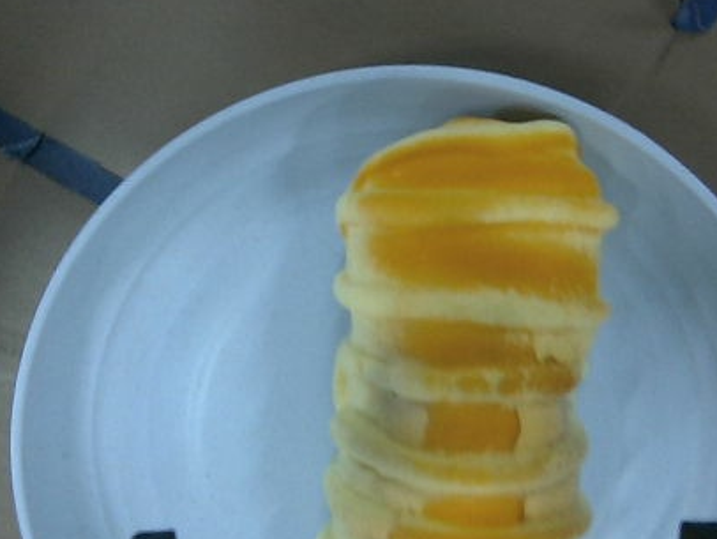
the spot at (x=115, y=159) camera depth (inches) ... 9
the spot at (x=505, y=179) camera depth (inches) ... 7
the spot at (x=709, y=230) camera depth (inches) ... 8
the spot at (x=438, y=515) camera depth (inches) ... 7
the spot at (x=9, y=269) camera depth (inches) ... 9
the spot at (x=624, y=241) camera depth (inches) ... 8
